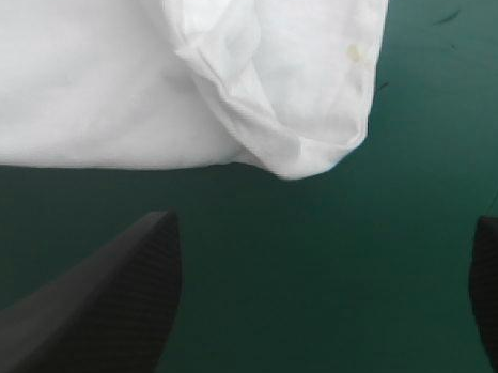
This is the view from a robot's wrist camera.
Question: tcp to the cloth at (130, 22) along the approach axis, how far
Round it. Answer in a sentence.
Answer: Looking down the gripper's axis, the fingertips are behind the cloth at (130, 22) by 7 cm.

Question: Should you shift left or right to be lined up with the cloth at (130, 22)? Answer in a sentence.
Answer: To center on the cloth at (130, 22), the arm must translate left.

